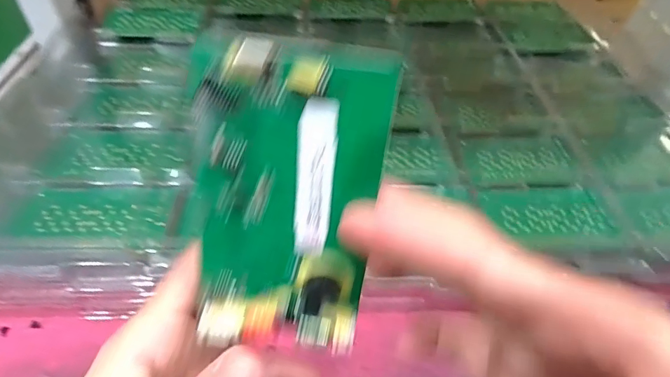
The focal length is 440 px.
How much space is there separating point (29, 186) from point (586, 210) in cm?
44.2

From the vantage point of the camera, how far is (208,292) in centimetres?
16.6

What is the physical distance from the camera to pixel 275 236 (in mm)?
150

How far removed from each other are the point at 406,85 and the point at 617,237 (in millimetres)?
233

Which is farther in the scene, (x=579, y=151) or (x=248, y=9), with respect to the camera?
(x=248, y=9)

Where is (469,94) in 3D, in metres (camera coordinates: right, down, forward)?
(0.144, -0.100, 0.465)

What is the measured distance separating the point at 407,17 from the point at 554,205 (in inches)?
12.47

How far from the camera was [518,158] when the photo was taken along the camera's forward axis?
1.301ft

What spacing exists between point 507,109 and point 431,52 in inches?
4.88

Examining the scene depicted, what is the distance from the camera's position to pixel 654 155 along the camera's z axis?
402 mm

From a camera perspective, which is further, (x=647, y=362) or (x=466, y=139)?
(x=466, y=139)

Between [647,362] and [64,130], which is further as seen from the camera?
[64,130]

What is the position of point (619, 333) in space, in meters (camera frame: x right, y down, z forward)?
(0.073, 0.037, 0.111)

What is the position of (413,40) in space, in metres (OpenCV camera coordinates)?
(0.095, -0.178, 0.526)

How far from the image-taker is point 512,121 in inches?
17.00

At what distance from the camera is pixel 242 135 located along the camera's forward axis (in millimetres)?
136

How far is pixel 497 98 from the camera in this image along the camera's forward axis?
0.458 metres

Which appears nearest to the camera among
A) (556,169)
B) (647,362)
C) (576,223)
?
(647,362)

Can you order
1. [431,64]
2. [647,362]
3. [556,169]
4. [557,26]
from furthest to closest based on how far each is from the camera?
[557,26]
[431,64]
[556,169]
[647,362]

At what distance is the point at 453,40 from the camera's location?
533 millimetres

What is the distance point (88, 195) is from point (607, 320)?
1.133 ft

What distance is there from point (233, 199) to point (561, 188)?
0.318m

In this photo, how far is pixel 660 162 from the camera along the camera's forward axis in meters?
0.395
